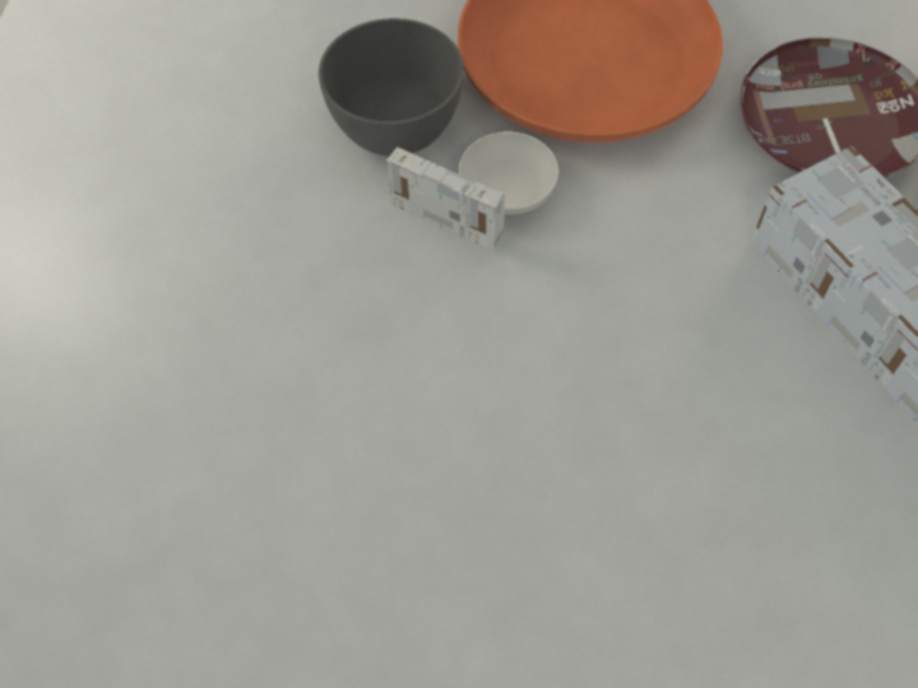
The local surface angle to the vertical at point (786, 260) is 0°.
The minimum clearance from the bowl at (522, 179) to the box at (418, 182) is 7 mm.
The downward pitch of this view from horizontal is 59°.
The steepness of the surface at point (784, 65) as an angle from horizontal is 26°.
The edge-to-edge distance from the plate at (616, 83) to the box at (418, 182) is 98 mm.
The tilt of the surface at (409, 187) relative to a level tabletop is 90°.
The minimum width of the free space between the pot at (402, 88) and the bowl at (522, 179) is 29 mm.
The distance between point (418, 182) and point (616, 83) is 234 mm.
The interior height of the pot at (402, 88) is 54 mm.
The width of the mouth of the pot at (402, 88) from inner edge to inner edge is 117 mm.
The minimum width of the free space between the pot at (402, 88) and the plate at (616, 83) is 10 mm.
